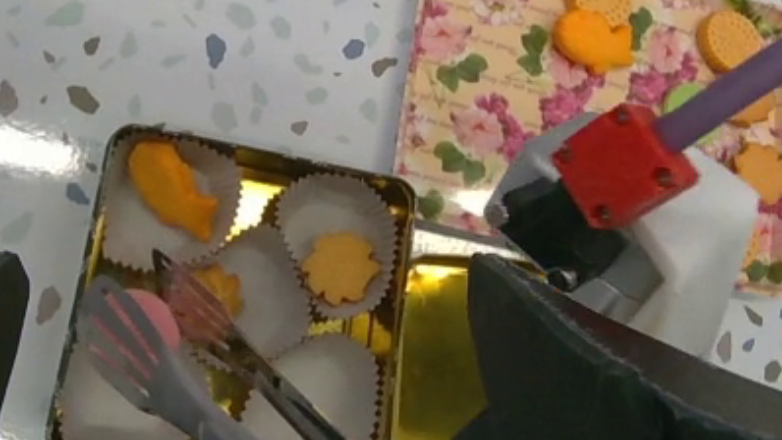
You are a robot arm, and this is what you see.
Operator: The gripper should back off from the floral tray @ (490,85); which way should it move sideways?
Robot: left
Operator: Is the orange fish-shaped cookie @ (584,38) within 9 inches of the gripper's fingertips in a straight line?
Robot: no
